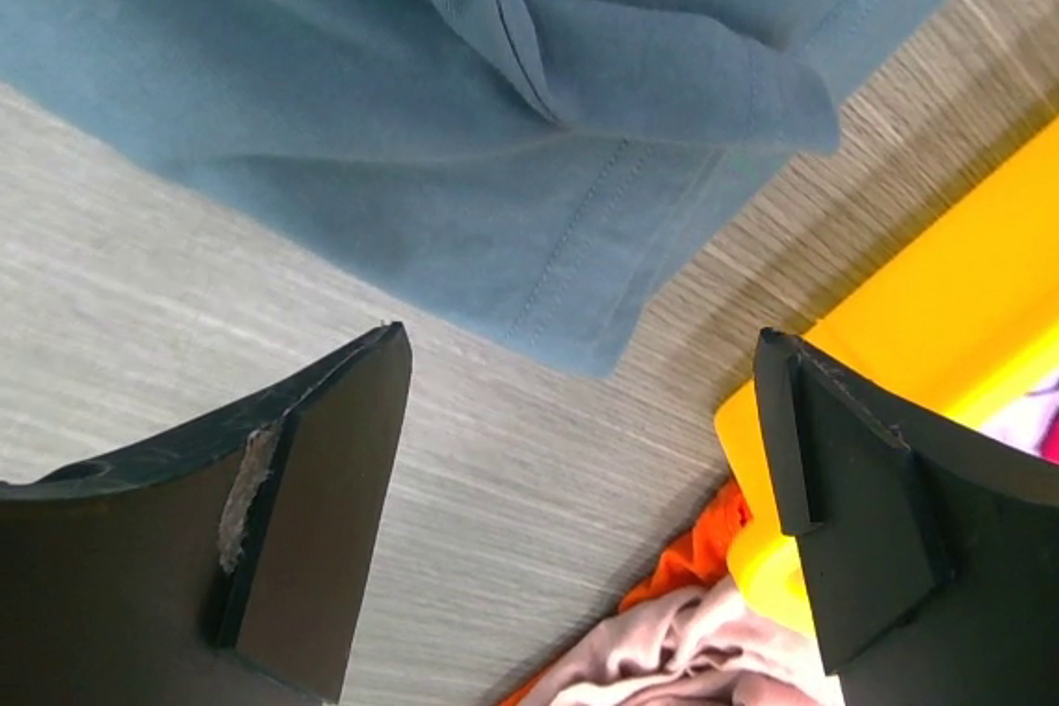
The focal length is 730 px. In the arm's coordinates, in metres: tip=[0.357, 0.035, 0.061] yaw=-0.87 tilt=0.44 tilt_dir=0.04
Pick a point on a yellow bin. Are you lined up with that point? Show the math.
Yellow bin: pixel (1004, 298)
Where the gripper would land: (540, 247)
Offset right in the picture ≈ 0.106 m
Offset up in the picture ≈ -0.006 m
Picture right, in the arm's axes = (cos(yaw), sin(yaw)) = (cos(-0.87), sin(-0.87)) = (0.645, -0.764)
Picture up, in the arm's axes = (-sin(yaw), cos(yaw)) = (0.764, 0.645)
Move = offset right × picture right + offset up × picture up = 0.106 × (0.645, -0.764) + (-0.006) × (0.764, 0.645) = (0.064, -0.085) m
New position = tip + move = (0.357, 0.035) + (0.064, -0.085) = (0.421, -0.050) m
Length of the move = √(0.064² + (-0.085)²) = 0.106 m
Lined up (within 0.02 m)? 0.106 ≥ 0.02, so no
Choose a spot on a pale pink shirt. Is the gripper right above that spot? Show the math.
Pale pink shirt: pixel (669, 660)
Where the gripper would land: (540, 247)
Offset right in the picture ≈ 0.037 m
Offset up in the picture ≈ -0.163 m
Picture right, in the arm's axes = (cos(yaw), sin(yaw)) = (cos(-0.87), sin(-0.87)) = (0.645, -0.764)
Picture up, in the arm's axes = (-sin(yaw), cos(yaw)) = (0.764, 0.645)
Move = offset right × picture right + offset up × picture up = 0.037 × (0.645, -0.764) + (-0.163) × (0.764, 0.645) = (-0.101, -0.133) m
New position = tip + move = (0.357, 0.035) + (-0.101, -0.133) = (0.256, -0.098) m
Length of the move = √((-0.101)² + (-0.133)²) = 0.167 m
Lined up (within 0.02 m)? 0.167 ≥ 0.02, so no
